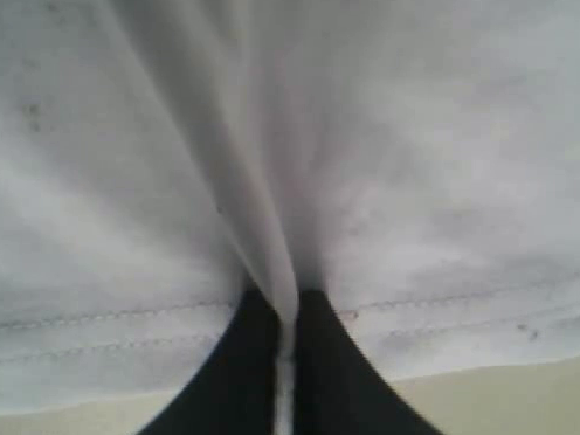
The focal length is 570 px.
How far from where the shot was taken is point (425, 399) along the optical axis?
0.456 ft

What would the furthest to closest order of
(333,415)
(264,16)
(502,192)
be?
(502,192) → (264,16) → (333,415)

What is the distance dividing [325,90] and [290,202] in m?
0.02

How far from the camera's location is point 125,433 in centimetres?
13.0

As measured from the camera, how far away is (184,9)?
0.308 ft

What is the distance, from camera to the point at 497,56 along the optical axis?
0.346 feet

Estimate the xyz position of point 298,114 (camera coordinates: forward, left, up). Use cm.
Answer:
(10.5, -0.2, 1.9)

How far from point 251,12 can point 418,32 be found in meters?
0.03

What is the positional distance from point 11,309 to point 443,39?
99 millimetres

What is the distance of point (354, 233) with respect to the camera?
11.8 centimetres

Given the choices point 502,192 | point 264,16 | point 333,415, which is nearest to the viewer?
point 333,415

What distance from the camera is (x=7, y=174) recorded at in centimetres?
10.4

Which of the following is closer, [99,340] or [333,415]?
[333,415]

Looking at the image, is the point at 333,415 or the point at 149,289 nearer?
the point at 333,415

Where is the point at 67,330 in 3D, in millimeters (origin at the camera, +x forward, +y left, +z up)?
(121, 46, -23)

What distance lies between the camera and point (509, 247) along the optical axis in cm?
12.5

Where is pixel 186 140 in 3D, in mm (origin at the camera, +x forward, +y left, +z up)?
(105, 19, 14)

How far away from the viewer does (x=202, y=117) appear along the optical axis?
4.06 inches

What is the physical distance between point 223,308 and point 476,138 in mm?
62

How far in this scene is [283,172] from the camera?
110 millimetres

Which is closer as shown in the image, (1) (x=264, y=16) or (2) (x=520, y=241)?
(1) (x=264, y=16)

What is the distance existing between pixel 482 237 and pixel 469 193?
0.037 ft
